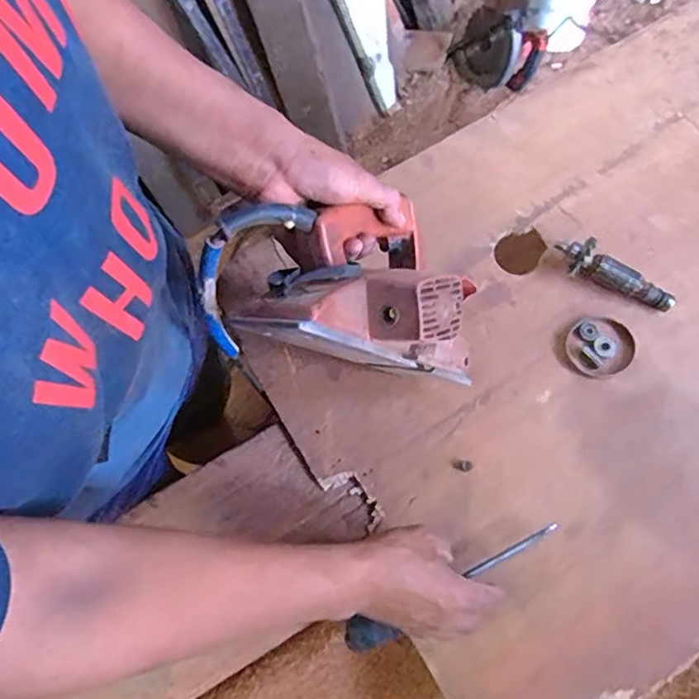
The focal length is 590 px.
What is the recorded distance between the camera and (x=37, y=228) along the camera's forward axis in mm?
292

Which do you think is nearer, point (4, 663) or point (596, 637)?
point (4, 663)

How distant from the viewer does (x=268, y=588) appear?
40.3 centimetres

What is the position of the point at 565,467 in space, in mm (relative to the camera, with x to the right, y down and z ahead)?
(237, 129, 652)

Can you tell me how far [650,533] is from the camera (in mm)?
624

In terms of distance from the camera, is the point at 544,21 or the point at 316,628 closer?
the point at 316,628

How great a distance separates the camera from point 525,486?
644 millimetres

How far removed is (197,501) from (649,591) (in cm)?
48.2

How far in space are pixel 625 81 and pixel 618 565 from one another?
622mm

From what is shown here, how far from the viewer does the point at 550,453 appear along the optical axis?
2.156 feet

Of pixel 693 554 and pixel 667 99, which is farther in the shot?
pixel 667 99

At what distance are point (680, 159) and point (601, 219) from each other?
0.441 ft

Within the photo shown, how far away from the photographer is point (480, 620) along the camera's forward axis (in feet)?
1.77

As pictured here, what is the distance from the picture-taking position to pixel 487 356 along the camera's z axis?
0.69 m

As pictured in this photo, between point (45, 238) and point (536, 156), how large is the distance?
652 millimetres

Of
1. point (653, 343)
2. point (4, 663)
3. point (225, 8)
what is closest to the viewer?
point (4, 663)

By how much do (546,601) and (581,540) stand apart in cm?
7.3

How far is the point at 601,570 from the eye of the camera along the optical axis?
0.62 metres

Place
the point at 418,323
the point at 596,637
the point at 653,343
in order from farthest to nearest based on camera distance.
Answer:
the point at 653,343 → the point at 596,637 → the point at 418,323

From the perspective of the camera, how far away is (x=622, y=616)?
1.961 feet

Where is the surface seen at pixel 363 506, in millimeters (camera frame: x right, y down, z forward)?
(15, 170, 646)

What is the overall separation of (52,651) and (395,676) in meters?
0.46

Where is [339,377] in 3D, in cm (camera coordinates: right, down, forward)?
(-1.2, 3.2, 69.1)
